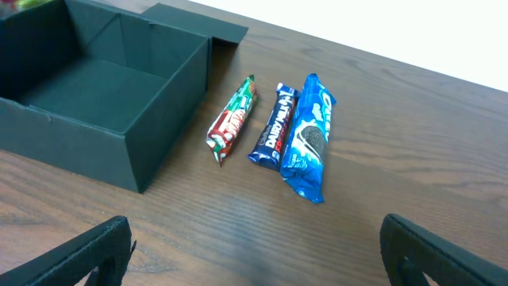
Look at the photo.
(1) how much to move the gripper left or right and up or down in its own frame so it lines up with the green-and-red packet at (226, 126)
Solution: left 2.9 centimeters, down 3.2 centimeters
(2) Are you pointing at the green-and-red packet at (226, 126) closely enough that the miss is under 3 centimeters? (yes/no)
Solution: no
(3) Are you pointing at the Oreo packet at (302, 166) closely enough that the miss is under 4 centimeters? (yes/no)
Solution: no
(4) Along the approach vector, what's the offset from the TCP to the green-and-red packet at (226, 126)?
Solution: 19.5 centimeters
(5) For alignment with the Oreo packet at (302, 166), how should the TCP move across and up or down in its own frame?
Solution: right 4.8 centimeters, down 5.3 centimeters
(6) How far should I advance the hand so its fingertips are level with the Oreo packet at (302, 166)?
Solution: 14.4 centimeters
